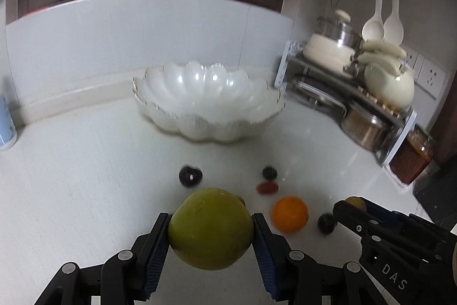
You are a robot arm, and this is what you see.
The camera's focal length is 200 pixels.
(1) Jaw opening for the large green round fruit in centimetres? Round it. Number only.
Solution: 4
(2) The white scalloped bowl at pixel 195,101 to the large green round fruit at pixel 211,230, how far in centimetres? Round it. Number only.
Solution: 38
(3) Need to know the nearer one: the white scalloped bowl or the large green round fruit.
Solution: large green round fruit
